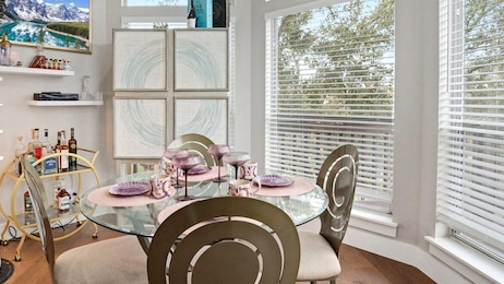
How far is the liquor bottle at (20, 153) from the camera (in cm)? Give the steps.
Edges: (20, 135), (20, 175)
Real span ≈ 34.9 cm
Span in pixels = 175 - 135 = 40 px
Focal length ≈ 350 px
Depth = focal length × real span / span in pixels = 350 × 34.9 / 40 = 305.4 cm
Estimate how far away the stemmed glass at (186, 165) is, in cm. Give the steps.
Edges: (193, 151), (181, 200)
Real span ≈ 25.1 cm
Span in pixels = √((193 - 181)² + (200 - 151)²) = 50 px
Depth = focal length × real span / span in pixels = 350 × 25.1 / 50 = 175.7 cm
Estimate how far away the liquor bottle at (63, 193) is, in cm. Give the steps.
Edges: (63, 180), (63, 211)
Real span ≈ 28.7 cm
Span in pixels = 211 - 180 = 31 px
Depth = focal length × real span / span in pixels = 350 × 28.7 / 31 = 324.0 cm
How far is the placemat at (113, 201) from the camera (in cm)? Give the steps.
Edges: (89, 192), (158, 202)
Real span ≈ 34.1 cm
Span in pixels = √((158 - 89)² + (202 - 192)²) = 70 px
Depth = focal length × real span / span in pixels = 350 × 34.1 / 70 = 170.5 cm
